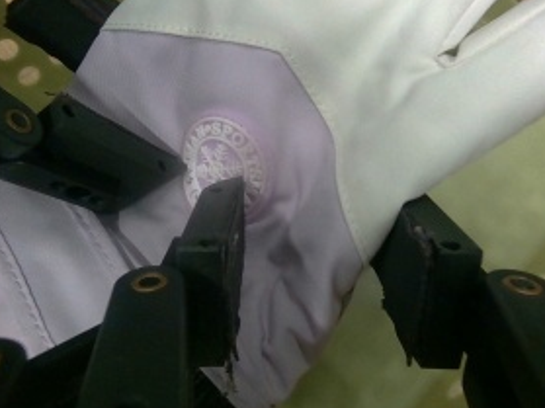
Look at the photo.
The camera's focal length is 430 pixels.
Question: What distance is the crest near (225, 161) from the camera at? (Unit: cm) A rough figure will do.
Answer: 10 centimetres

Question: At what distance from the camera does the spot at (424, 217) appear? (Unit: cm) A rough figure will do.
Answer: 8 centimetres

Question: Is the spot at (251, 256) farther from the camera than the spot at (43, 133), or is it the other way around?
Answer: the spot at (251, 256)

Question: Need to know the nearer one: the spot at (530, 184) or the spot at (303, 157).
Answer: the spot at (303, 157)

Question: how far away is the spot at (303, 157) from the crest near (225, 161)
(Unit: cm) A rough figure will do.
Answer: 2 centimetres

